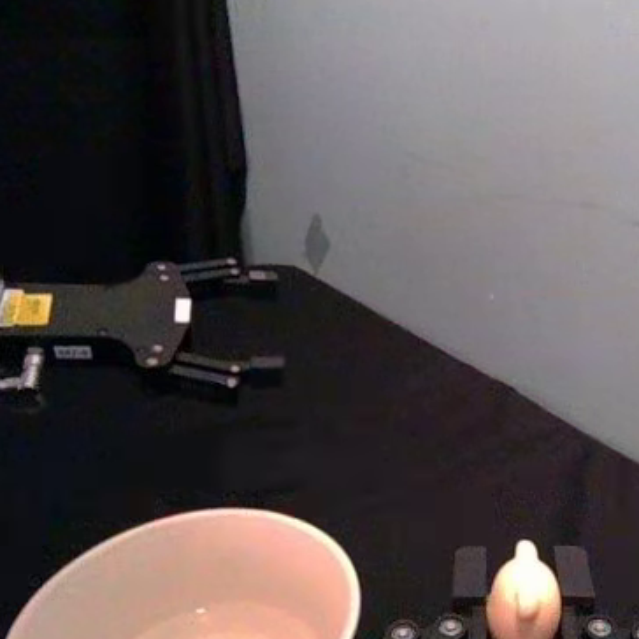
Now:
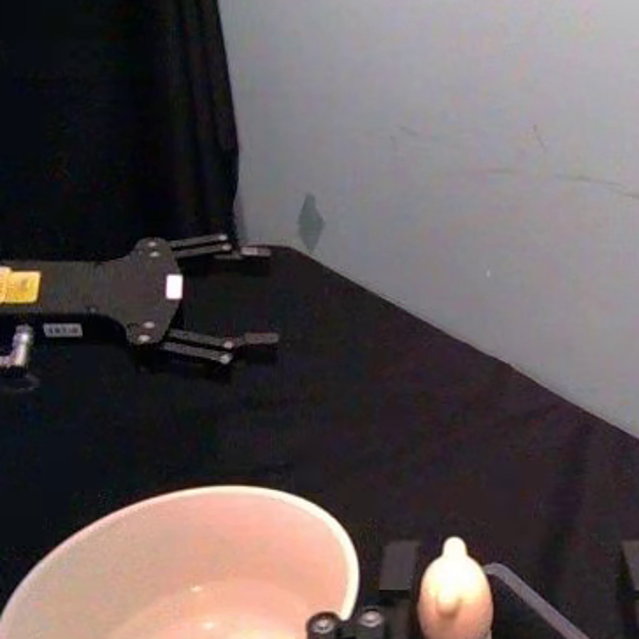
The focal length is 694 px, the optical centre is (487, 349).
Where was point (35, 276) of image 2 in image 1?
[47, 299]
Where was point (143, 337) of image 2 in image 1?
[151, 361]
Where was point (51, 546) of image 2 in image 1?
[55, 566]
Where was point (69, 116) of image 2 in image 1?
[81, 136]
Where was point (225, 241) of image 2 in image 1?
[233, 265]
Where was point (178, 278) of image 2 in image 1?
[186, 301]
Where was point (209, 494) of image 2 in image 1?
[214, 516]
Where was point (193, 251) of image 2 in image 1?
[202, 275]
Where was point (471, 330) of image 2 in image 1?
[474, 353]
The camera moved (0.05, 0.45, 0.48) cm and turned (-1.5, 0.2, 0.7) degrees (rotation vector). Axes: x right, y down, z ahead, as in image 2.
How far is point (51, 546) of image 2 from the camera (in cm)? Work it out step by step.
Match in image 1: (55, 566)
Lens distortion: small
With the camera's turn undone = (55, 566) rotated by (1.5, -0.2, -0.7) degrees = (58, 552)
Disparity in x = 58 - 51 = 7 px, too small to triangulate
Depth ≈ 39.1 cm
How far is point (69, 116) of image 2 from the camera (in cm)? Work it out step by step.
Match in image 1: (81, 136)
Lens distortion: small
With the camera's turn undone = (81, 136) rotated by (1.5, -0.2, -0.7) degrees = (72, 121)
Disparity in y = 121 - 116 = 5 px, too small to triangulate
Depth ≈ 87.4 cm
